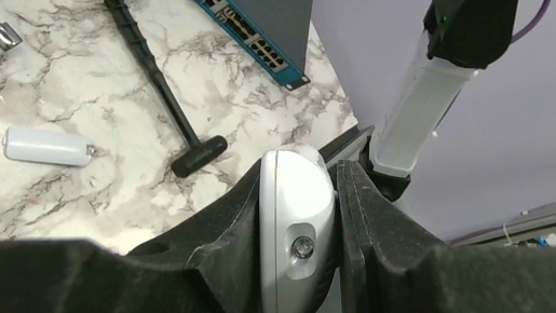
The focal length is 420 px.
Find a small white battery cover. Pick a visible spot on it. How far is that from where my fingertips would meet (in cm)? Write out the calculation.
Where the fingertips would meet: at (310, 169), depth ≈ 14.9 cm
Small white battery cover: at (27, 144), depth ≈ 32.6 cm
Ahead = object depth − fingertip depth = 32.6 − 14.9 = 17.7 cm
Right of the fingertips ≈ -22.8 cm
Down from the fingertips ≈ 0.3 cm
Straight-line distance = √(ahead² + right² + down²) = √(17.7² + (-22.8)² + 0.3²) = 28.9 cm
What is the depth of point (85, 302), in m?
0.032
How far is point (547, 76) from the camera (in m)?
0.762
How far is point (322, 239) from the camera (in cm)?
9.9
